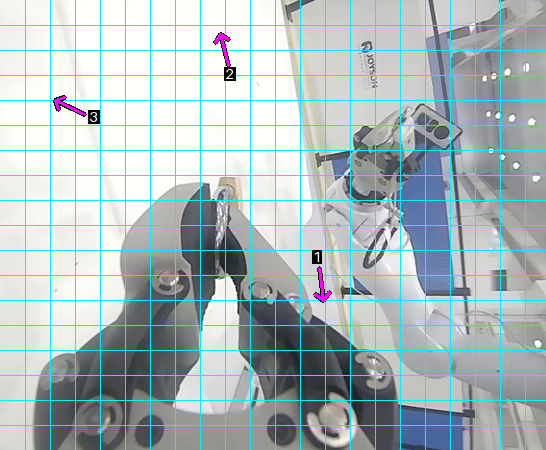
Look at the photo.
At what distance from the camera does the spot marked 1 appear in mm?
3101 mm
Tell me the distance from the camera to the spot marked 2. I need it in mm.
430 mm
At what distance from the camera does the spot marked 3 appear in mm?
207 mm
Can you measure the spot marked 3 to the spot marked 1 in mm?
3066 mm
